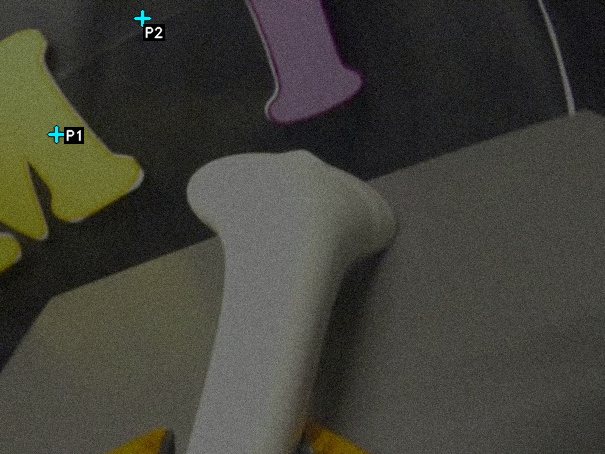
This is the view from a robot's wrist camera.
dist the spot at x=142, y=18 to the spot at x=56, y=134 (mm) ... 215
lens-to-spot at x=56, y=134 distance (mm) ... 504
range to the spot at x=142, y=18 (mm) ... 465
